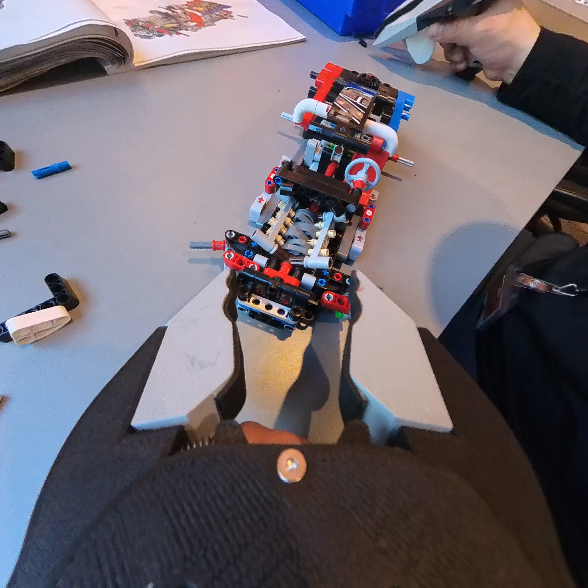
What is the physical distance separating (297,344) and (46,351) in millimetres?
140

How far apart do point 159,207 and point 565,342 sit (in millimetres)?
335

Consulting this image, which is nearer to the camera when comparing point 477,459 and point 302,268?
point 477,459

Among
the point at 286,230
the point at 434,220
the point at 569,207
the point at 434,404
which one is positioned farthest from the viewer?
the point at 569,207

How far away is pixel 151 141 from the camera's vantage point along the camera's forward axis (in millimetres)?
218

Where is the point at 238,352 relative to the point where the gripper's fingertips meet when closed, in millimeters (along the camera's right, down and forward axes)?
(-18, 34, -72)

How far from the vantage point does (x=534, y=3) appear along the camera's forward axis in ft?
1.293

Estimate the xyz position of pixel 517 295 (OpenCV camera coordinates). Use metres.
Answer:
(0.213, 0.002, 0.235)

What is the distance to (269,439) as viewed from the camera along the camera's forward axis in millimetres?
130

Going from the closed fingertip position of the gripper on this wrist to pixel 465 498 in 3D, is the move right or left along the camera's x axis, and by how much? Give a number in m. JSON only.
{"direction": "right", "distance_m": 0.033}

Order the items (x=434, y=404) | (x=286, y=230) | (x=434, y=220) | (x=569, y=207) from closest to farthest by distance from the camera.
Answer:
(x=434, y=404), (x=286, y=230), (x=434, y=220), (x=569, y=207)

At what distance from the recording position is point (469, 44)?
1.054 feet

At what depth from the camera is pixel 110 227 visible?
175 mm

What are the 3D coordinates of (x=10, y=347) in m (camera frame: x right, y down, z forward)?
(-0.153, 0.029, 0.133)

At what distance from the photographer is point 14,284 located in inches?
5.81

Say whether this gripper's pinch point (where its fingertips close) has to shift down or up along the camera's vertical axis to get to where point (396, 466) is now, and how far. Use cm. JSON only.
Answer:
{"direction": "down", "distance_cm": 5.0}

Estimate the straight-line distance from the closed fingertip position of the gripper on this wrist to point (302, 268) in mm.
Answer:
6

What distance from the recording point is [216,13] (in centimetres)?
34.0

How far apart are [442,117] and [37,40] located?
419mm

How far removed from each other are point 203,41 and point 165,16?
0.219 feet

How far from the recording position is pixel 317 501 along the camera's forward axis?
0.045 m

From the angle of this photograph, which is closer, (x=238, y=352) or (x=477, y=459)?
(x=477, y=459)

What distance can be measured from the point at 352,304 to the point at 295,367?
66 millimetres

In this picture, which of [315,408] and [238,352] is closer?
[238,352]

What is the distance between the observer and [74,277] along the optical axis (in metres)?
0.156

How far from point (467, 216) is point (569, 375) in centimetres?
15.2

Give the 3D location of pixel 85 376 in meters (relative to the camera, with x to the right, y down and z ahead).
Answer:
(-0.112, 0.045, 0.133)
